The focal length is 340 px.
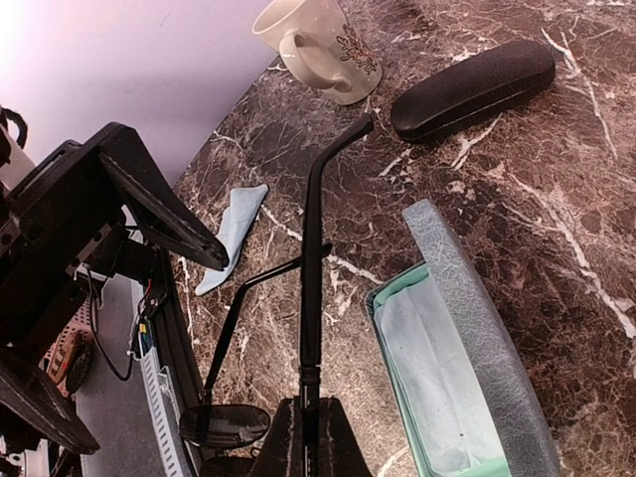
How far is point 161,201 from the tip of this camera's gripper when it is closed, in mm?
99

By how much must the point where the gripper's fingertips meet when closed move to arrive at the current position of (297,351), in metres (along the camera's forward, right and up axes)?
(0.198, -0.010, -0.047)

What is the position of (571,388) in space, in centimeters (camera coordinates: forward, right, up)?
(14.7, 15.6, -8.8)

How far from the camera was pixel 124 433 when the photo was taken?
426 millimetres

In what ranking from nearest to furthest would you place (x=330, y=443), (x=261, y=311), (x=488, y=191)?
(x=330, y=443) < (x=488, y=191) < (x=261, y=311)

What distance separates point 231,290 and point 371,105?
266mm

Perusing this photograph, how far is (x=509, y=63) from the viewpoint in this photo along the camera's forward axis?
0.720ft

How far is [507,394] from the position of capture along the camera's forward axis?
111 mm

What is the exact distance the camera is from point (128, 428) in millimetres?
424

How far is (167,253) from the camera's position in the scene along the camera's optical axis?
0.545 m

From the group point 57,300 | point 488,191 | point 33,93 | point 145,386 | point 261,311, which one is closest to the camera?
point 57,300

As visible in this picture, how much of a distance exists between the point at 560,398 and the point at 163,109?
726 mm

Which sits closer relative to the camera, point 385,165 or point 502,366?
point 502,366

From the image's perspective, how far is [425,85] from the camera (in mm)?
271

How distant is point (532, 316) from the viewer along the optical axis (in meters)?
0.181

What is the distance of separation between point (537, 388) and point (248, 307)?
0.283 m

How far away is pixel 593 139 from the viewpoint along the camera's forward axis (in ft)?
0.610

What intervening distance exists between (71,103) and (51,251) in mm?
579

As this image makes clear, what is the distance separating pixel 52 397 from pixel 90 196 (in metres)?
0.097

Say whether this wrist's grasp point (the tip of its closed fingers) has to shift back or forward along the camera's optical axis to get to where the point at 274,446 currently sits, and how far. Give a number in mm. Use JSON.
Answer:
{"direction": "back", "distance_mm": 26}

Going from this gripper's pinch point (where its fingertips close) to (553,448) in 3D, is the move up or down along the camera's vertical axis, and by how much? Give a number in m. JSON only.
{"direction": "down", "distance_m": 0.034}

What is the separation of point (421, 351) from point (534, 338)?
0.077 m

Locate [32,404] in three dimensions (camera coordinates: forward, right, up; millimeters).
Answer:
(87, -102, -61)

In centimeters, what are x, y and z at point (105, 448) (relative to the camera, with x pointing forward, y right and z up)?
(45.4, -36.2, -37.3)

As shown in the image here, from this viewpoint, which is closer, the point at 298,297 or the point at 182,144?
the point at 298,297

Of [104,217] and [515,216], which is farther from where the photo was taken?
[515,216]

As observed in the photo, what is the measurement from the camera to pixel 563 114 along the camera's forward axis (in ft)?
0.681
